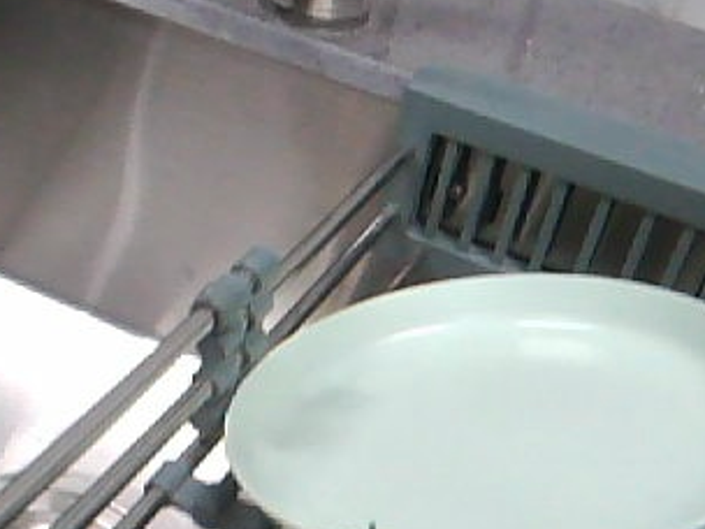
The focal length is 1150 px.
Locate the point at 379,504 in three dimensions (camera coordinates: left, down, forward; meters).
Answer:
(-0.009, 0.076, 0.361)

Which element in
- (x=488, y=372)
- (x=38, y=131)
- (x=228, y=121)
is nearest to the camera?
(x=488, y=372)

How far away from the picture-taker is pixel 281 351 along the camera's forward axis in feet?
1.344

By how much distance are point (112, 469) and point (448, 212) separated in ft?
0.791

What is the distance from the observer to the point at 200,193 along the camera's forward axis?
1.895 ft

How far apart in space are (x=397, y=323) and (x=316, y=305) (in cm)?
3.3

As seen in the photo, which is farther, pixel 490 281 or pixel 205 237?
pixel 205 237

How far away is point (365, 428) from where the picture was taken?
40.2 cm

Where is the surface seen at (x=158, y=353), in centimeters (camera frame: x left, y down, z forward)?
(5.6, 2.6, 33.2)

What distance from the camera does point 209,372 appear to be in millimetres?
373

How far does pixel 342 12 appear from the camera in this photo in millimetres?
530

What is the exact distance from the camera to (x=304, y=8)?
527 millimetres

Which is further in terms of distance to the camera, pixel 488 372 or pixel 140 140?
pixel 140 140

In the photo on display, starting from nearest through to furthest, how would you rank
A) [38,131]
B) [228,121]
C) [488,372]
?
[488,372], [228,121], [38,131]

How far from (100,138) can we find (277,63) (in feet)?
0.374

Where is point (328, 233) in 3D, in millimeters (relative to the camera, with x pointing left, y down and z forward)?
(9, -12, 437)

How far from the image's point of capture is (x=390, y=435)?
1.302 ft

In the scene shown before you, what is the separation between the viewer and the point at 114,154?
1.932 feet

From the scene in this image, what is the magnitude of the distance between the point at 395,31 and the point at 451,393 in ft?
0.673

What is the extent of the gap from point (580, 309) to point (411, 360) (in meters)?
0.068

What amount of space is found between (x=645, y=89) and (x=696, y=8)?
0.359ft

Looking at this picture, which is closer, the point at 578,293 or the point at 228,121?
the point at 578,293

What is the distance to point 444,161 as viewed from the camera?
505 millimetres
